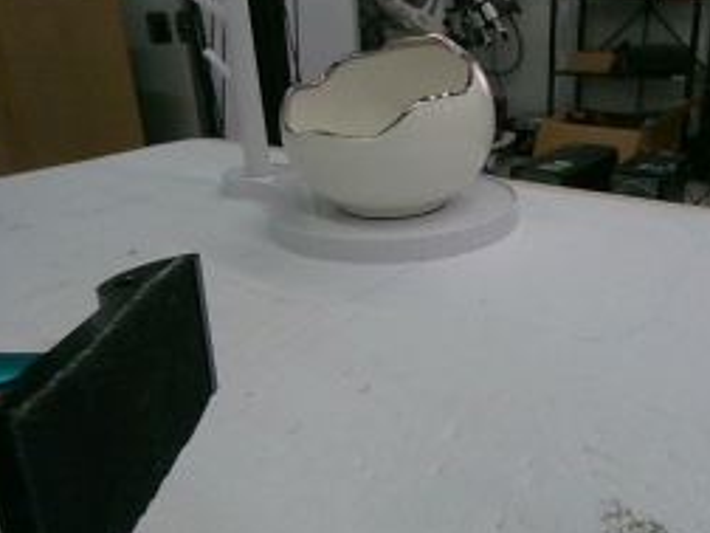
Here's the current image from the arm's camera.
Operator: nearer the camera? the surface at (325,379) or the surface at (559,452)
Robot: surface at (559,452)
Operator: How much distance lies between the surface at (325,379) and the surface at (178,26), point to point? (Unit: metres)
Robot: 2.333
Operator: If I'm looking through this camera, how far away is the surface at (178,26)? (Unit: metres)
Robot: 2.297
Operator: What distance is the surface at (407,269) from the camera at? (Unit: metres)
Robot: 0.338
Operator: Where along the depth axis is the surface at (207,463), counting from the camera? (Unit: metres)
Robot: 0.206
